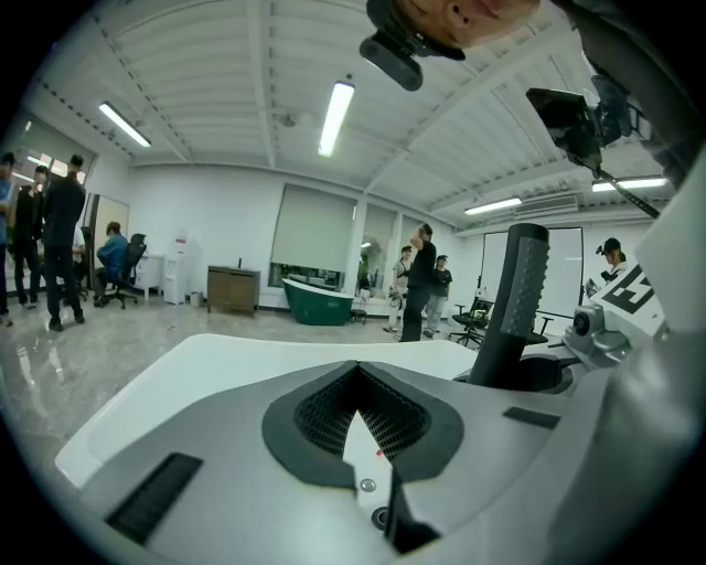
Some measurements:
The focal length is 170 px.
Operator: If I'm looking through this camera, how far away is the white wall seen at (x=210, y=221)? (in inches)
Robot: 94.4 in.
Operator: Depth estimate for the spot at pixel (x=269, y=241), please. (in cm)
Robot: 289.5 cm.
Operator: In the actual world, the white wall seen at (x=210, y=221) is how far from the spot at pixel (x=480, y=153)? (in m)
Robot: 4.557 m.
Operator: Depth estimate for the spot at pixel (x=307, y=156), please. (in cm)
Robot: 244.7 cm.
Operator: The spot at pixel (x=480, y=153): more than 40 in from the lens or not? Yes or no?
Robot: Yes.
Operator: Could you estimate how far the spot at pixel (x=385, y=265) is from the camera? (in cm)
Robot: 377.8 cm.
